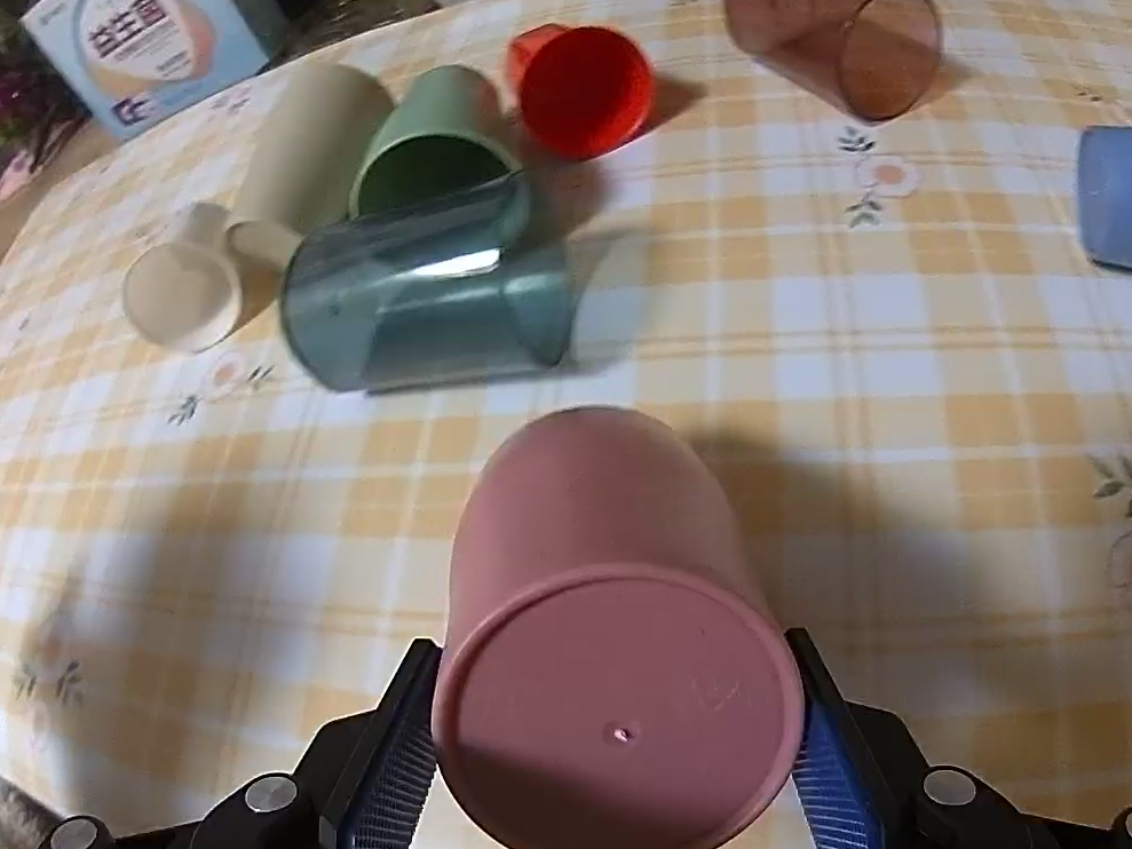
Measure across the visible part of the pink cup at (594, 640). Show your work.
Real span: about 4.8 cm
Edge pixels: (446, 622), (794, 665)
Span in the image = sqrt((794 - 446)^2 + (665 - 622)^2) = 351 px
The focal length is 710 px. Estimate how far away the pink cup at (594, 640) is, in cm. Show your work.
Depth = focal length * real span / span in the image = 710 * 4.8 / 351 = 9.7 cm
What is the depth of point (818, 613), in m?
0.193
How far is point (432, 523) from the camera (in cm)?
23.9
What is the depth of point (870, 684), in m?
0.180
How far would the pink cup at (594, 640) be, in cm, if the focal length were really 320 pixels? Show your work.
Depth = focal length * real span / span in the image = 320 * 4.8 / 351 = 4.4 cm
